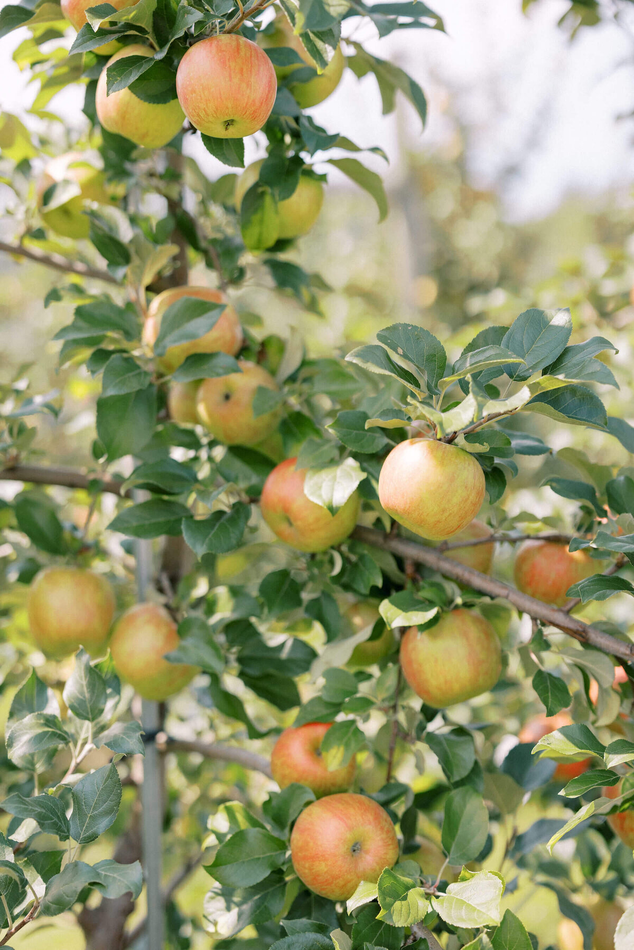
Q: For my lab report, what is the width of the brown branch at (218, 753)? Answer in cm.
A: 1.8 cm wide.
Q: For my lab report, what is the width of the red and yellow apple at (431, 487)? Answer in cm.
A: 7.3 cm wide.
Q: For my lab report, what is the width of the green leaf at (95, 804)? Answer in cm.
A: 3.4 cm wide.
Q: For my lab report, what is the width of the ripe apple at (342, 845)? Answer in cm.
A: 7.5 cm wide.
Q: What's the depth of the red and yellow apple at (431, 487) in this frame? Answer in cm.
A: The red and yellow apple at (431, 487) sits about 60.3 cm away.
